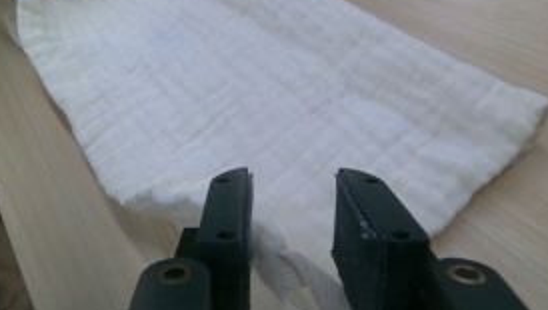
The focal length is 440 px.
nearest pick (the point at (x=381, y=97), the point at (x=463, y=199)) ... The point at (x=463, y=199).
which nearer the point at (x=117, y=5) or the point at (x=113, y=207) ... The point at (x=113, y=207).
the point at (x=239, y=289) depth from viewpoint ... 7.3 centimetres.
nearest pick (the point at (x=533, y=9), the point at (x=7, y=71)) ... The point at (x=533, y=9).
